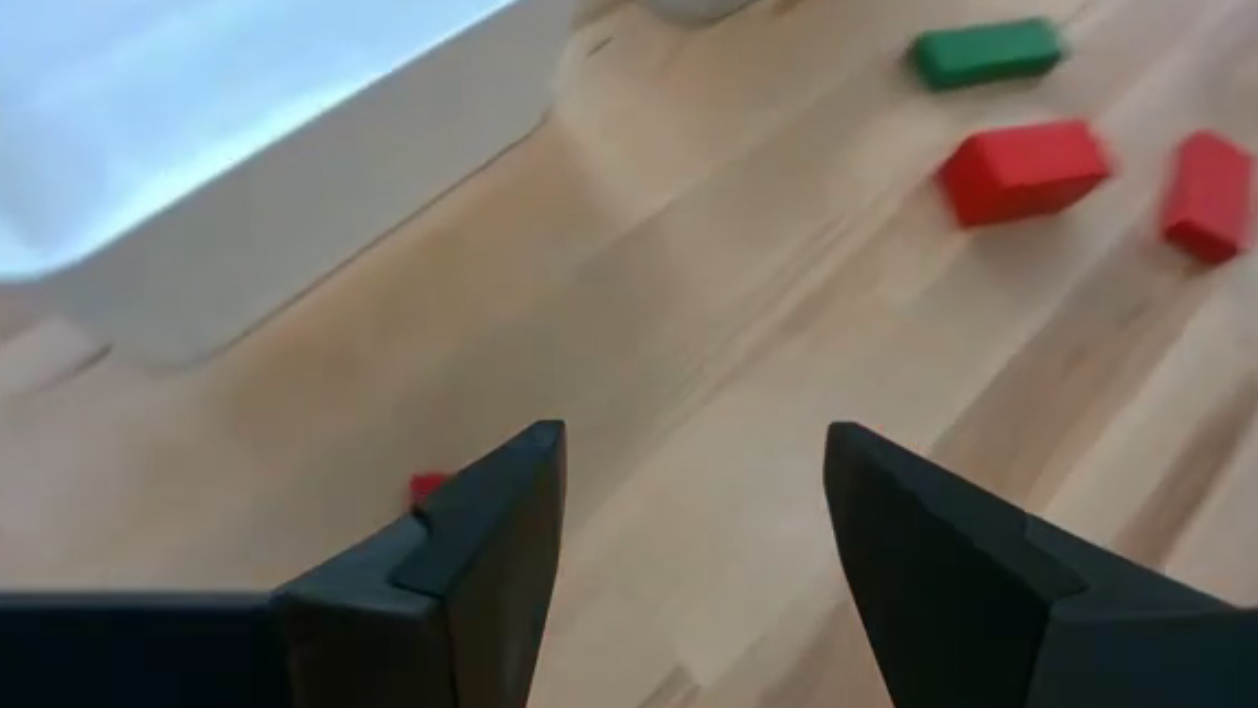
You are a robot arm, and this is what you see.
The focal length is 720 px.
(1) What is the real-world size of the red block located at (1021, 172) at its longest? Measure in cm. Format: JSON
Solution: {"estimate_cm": 6.6}
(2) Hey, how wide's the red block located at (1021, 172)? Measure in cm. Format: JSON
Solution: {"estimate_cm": 3.8}
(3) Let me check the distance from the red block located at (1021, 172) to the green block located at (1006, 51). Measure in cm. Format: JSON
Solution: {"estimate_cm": 8.5}
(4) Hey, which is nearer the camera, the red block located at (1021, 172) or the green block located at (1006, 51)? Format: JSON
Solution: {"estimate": "red block"}
